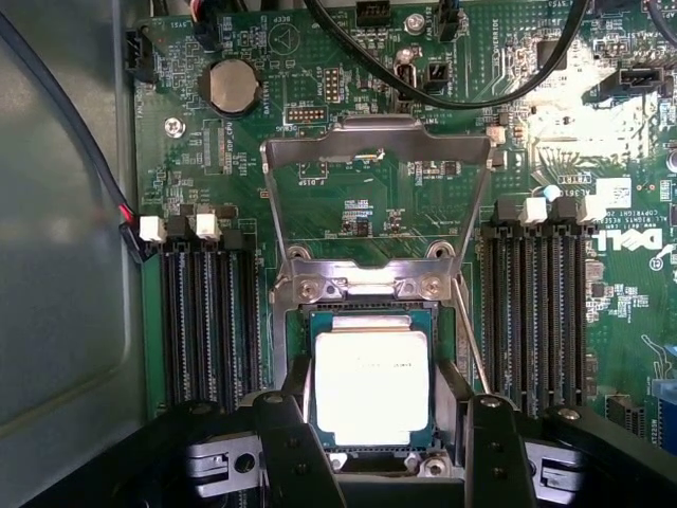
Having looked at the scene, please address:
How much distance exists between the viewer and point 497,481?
7.4 centimetres

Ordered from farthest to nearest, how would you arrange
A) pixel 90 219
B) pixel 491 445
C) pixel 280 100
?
pixel 280 100 > pixel 90 219 > pixel 491 445

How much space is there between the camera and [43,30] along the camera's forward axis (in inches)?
4.76

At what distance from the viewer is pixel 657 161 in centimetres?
15.9

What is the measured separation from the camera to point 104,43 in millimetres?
151

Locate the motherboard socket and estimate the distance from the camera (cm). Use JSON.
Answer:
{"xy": [297, 350], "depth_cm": 16.5}

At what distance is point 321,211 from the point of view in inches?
6.48

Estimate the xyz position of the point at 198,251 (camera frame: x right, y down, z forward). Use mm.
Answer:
(-53, -3, 157)

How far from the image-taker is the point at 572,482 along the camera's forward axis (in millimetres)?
93

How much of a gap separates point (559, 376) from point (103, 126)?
0.641ft

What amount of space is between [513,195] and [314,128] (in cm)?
8.2

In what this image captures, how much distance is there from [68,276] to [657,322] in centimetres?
21.3

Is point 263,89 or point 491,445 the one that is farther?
point 263,89

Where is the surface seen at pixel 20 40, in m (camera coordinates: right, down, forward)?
(-0.084, -0.058, 0.110)

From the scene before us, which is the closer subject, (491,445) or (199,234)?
(491,445)

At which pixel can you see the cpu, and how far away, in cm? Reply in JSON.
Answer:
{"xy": [372, 384], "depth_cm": 15.1}

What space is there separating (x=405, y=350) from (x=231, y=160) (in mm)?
100

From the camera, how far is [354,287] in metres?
0.159

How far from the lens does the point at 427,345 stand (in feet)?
0.499
